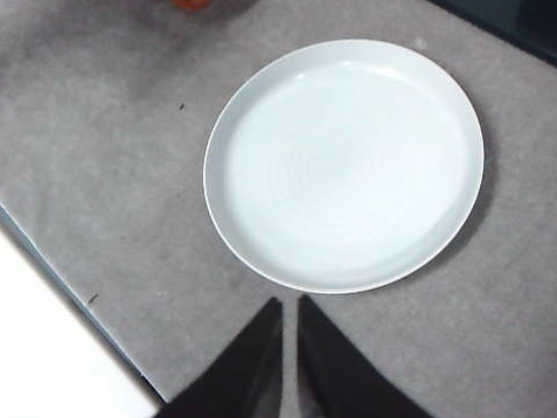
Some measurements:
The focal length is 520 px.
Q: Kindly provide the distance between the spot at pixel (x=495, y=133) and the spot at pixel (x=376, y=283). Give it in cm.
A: They're about 13.0 cm apart.
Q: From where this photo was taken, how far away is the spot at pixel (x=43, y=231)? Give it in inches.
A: 15.8 in, roughly.
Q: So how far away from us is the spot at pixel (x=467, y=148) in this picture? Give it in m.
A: It's roughly 0.336 m from the lens.
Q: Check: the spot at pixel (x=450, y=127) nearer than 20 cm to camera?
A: No.
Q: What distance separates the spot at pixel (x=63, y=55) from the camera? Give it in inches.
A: Looks like 18.4 in.
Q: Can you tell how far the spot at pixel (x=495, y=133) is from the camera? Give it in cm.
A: Depth: 34.3 cm.
